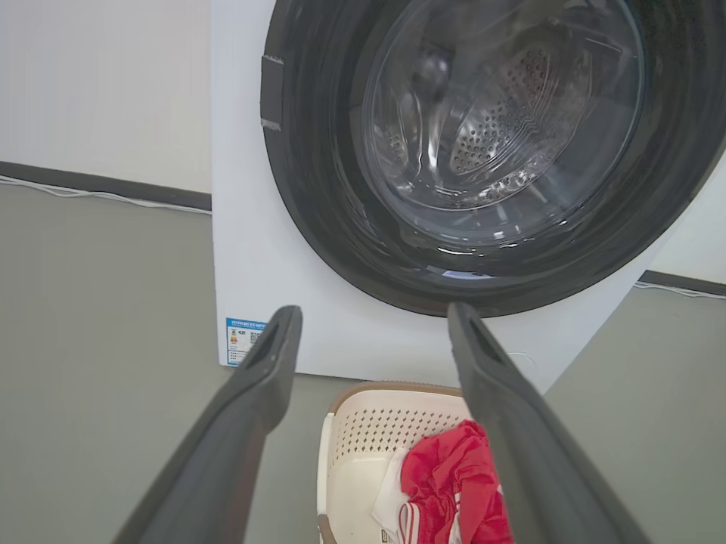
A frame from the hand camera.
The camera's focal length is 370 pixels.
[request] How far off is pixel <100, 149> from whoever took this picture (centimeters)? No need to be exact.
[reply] 92 centimeters
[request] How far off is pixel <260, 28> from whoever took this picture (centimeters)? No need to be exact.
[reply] 33 centimeters
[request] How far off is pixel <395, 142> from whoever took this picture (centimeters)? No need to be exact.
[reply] 43 centimeters
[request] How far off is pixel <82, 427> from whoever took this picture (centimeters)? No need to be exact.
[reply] 53 centimeters
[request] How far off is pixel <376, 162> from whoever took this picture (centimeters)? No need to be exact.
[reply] 43 centimeters
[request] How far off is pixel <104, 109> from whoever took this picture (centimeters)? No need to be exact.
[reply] 85 centimeters
